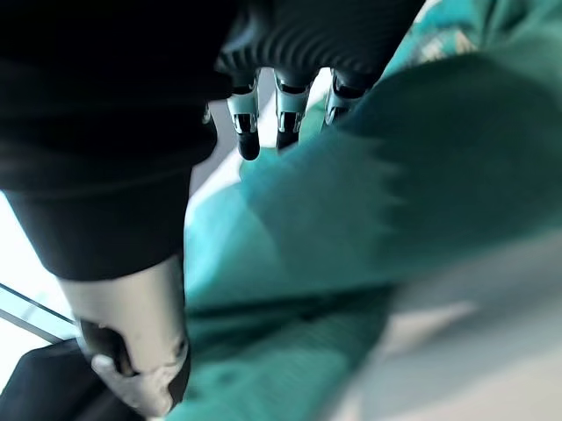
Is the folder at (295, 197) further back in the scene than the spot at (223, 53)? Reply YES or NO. not in this picture
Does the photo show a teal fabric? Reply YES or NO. YES
